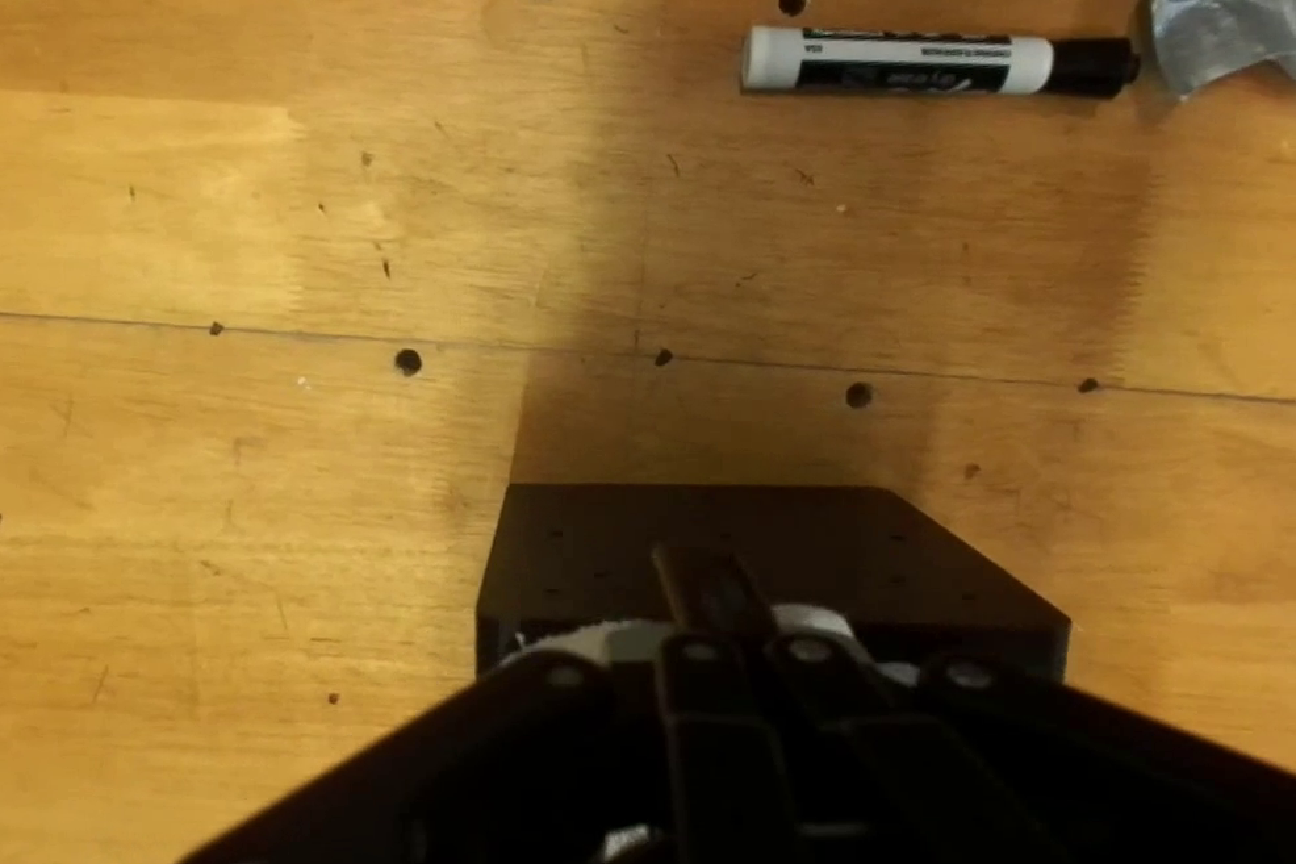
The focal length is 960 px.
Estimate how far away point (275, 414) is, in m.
0.351
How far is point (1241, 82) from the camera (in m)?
0.310
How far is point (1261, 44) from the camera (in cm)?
29.9
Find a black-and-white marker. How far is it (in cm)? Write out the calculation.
Position in the image: (815, 61)
Opposite edges: (745, 58), (1139, 66)
Span in pixels = √((1139 − 745)² + (66 − 58)²) = 394 px
Actual span ≈ 12.1 cm
Distance from the camera = focal length × actual span ÷ span in pixels = 960 × 12.1 ÷ 394 = 29.5 cm
